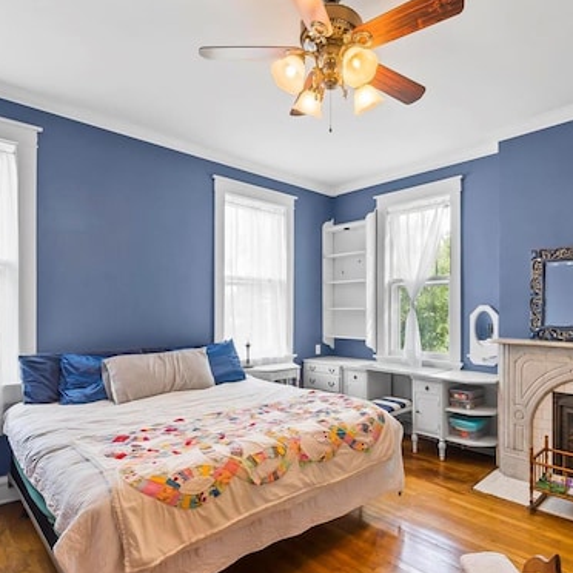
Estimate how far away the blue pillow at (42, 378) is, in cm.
293.6
